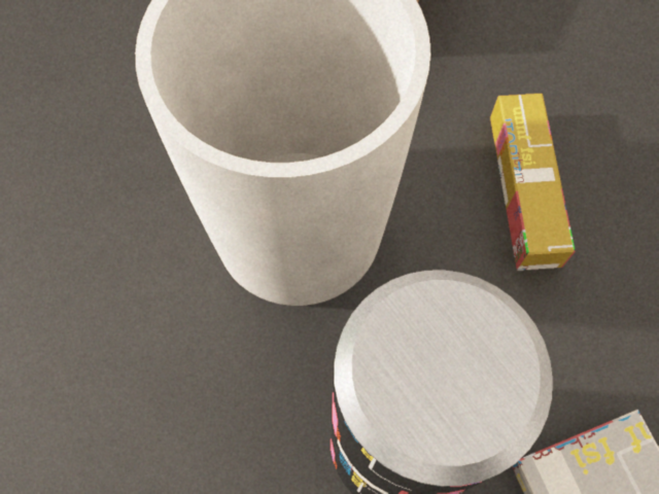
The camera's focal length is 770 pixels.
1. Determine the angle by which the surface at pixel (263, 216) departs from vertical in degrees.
2 degrees
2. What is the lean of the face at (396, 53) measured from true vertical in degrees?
2 degrees
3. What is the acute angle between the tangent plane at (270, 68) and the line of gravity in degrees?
2 degrees
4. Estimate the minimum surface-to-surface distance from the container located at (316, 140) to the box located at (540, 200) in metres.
0.056 m
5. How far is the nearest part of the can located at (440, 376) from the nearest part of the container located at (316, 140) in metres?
0.035 m
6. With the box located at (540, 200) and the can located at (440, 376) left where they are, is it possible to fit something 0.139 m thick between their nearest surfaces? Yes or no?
no
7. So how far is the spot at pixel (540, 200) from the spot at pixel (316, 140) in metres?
0.099 m
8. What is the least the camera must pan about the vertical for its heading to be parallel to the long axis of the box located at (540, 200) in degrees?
5 degrees
